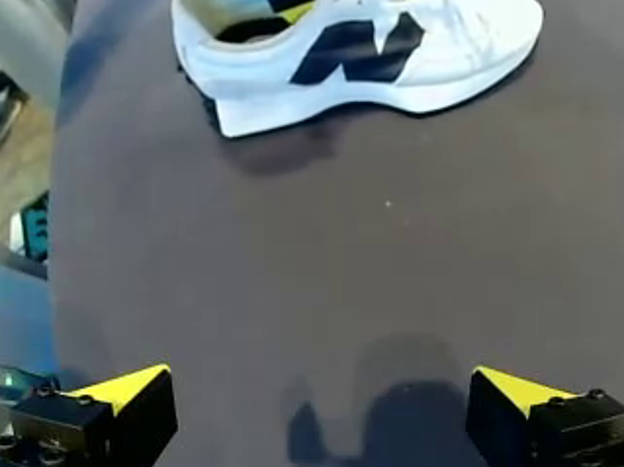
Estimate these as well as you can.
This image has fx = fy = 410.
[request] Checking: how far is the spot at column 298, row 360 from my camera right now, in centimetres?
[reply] about 26.6 cm
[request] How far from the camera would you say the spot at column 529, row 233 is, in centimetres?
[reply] about 25.6 cm
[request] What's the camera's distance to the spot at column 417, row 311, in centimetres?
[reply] about 25.8 cm
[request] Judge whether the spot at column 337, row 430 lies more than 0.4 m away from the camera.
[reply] no
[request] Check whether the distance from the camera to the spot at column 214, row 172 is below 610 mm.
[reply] yes
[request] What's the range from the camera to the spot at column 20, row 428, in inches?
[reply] about 2.5 in
